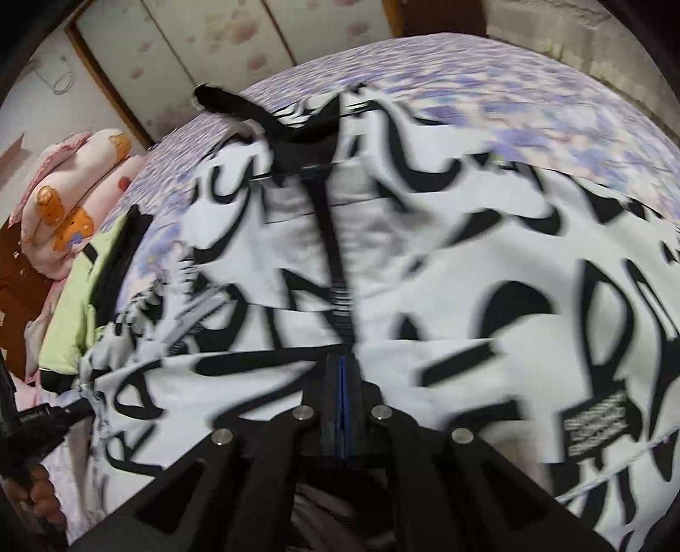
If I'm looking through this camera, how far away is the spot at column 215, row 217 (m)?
0.182 metres
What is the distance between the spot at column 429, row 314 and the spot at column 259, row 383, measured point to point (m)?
0.091 metres
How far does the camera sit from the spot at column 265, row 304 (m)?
0.146 metres
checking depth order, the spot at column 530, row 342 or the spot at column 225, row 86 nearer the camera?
the spot at column 530, row 342
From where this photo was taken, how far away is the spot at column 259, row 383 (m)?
0.124 metres
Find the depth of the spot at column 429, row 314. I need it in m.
0.117 metres
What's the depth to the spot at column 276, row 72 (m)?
1.271 metres
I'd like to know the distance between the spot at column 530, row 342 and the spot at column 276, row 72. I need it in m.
1.985 metres
